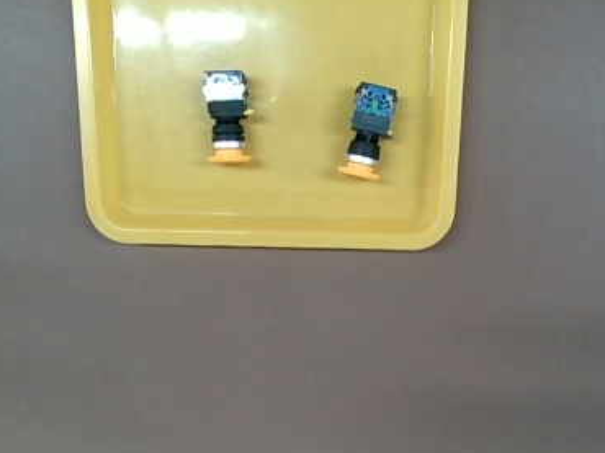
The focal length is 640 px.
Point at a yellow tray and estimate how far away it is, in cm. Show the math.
Position in the image: (318, 10)
Edge pixels: (79, 82), (462, 91)
Apparent size = √((462 − 79)² + (91 − 82)²) = 383 px
Actual size ≈ 33.2 cm
Depth = focal length × actual size ÷ apparent size = 640 × 33.2 ÷ 383 = 55.5 cm
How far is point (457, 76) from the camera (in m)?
0.545
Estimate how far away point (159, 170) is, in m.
0.591
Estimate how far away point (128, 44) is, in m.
0.565
